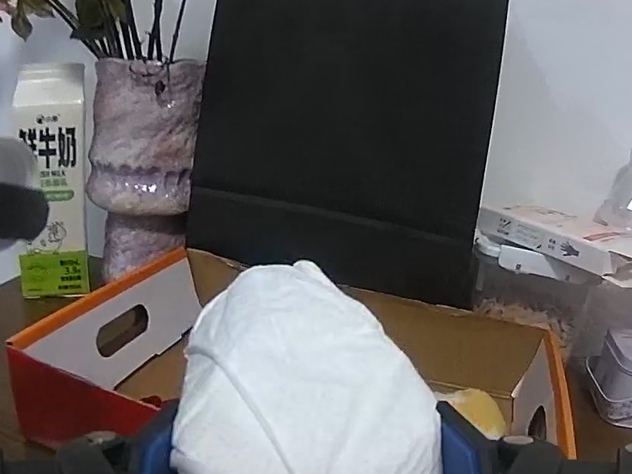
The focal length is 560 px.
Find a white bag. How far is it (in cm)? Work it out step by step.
Location: (307, 421)
Endpoints: (183, 390), (434, 408)
Size in pixels = sqrt((434 - 183)^2 + (408 - 390)^2) = 252 px
True size ≈ 5.9 cm
Distance = focal length * true size / size in pixels = 560 * 5.9 / 252 = 13.1 cm
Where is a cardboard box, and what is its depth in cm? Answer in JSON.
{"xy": [625, 258], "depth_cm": 35.9}
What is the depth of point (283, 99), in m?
0.44
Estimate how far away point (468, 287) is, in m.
0.44
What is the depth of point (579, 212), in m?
0.50
